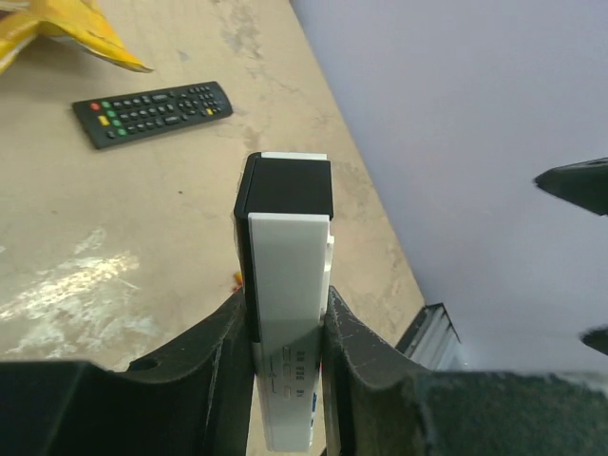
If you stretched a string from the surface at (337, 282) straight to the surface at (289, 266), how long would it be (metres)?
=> 0.483
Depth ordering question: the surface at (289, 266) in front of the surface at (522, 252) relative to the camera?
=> Yes
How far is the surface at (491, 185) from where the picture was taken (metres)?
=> 0.669
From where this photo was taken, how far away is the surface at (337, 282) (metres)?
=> 0.567
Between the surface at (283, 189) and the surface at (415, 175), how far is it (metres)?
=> 0.694
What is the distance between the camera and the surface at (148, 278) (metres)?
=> 0.353
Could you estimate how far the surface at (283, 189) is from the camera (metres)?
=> 0.090
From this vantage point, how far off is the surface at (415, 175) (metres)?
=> 0.741
